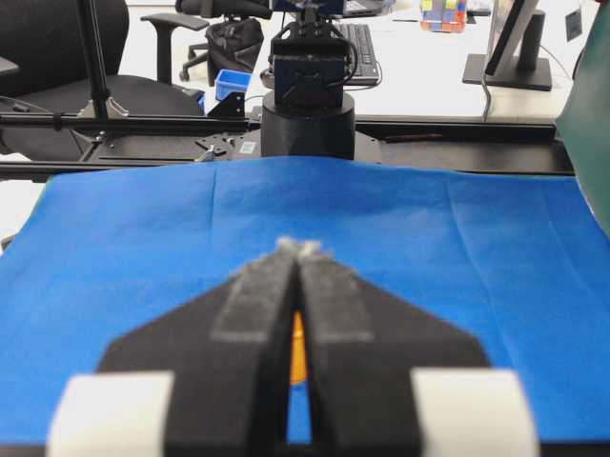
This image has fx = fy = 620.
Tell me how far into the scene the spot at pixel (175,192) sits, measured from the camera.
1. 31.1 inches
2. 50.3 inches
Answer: 1
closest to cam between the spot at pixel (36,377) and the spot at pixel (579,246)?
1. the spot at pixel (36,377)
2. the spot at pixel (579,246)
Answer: 1
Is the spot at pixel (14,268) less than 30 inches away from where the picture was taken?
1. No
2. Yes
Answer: 2
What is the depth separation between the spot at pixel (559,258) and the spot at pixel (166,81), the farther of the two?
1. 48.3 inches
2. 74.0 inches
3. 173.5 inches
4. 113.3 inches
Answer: 1
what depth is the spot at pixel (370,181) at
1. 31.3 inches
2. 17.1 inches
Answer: 1
